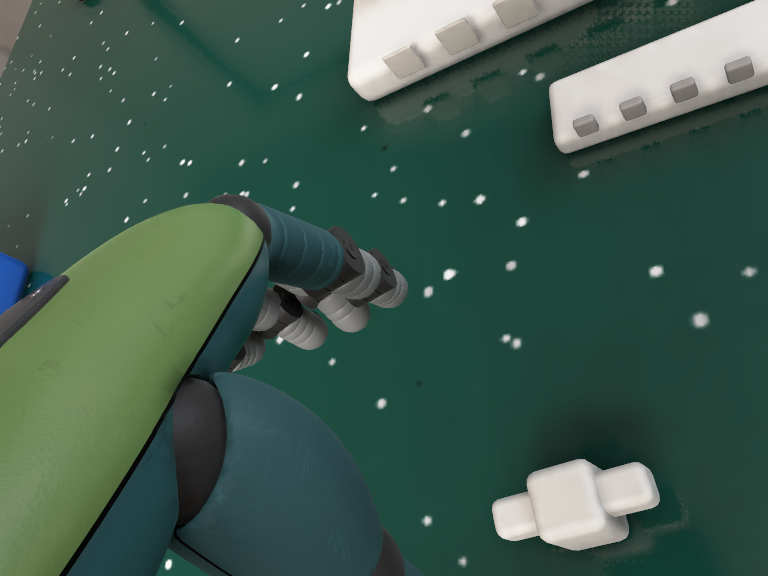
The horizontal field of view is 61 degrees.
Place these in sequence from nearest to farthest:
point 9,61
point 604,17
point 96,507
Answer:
1. point 96,507
2. point 604,17
3. point 9,61

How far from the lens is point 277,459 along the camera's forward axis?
0.321 ft

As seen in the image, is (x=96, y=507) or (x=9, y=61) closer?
(x=96, y=507)

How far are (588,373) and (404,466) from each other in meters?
0.11

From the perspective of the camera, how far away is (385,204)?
430mm

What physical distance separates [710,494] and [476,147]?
23.5cm

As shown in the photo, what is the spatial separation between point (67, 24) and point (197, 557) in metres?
1.09

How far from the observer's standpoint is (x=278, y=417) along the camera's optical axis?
101mm

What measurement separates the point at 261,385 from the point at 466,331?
0.842 feet

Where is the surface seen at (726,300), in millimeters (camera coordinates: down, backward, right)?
(5, -283, 149)

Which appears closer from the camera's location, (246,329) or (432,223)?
(246,329)

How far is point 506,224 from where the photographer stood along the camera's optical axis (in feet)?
1.21

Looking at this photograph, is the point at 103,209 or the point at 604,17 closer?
the point at 604,17

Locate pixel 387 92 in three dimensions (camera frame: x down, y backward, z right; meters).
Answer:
(-0.139, -0.466, 0.002)

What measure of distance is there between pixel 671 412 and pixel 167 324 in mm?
241

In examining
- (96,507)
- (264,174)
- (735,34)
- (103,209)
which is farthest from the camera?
(103,209)

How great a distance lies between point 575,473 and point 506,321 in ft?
0.34

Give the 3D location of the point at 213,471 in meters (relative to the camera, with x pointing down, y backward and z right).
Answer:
(0.027, -0.094, -0.025)

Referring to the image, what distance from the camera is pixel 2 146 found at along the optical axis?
935 mm

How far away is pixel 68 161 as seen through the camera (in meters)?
0.77

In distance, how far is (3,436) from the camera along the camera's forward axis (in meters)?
0.07

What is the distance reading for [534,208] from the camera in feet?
1.18

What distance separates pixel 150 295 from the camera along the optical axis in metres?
0.10
